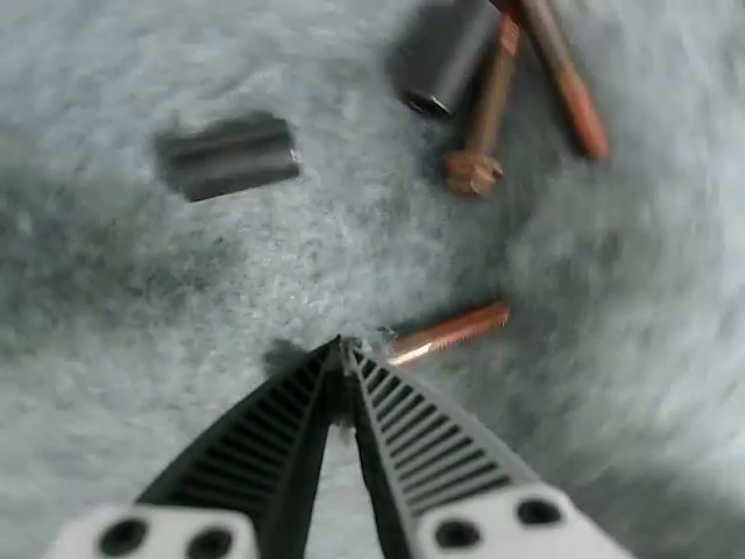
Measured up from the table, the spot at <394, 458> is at 8.1 cm.
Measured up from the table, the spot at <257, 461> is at 7.8 cm.
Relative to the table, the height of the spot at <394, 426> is 7.2 cm.
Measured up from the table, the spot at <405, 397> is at 6.3 cm.
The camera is 16.9 cm above the table.
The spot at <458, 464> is 8.5 cm above the table.
